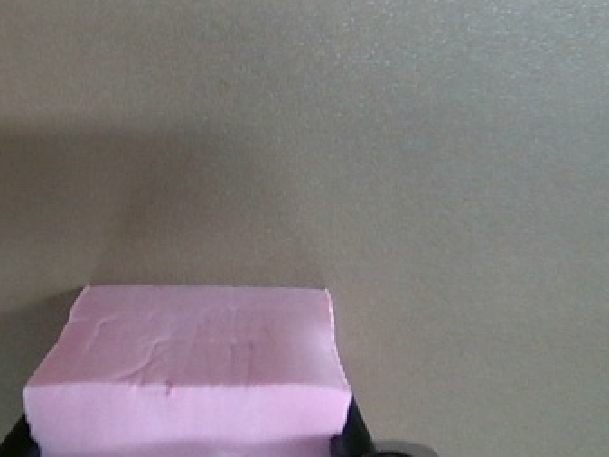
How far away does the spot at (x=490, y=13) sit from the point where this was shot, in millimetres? 173 mm
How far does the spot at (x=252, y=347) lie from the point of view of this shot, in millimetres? 142 mm
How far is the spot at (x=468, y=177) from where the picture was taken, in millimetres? 182 mm
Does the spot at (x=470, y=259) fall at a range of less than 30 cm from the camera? yes
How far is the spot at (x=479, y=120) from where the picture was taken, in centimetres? 17.9 cm
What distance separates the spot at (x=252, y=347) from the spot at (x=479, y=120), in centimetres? 8.3 cm
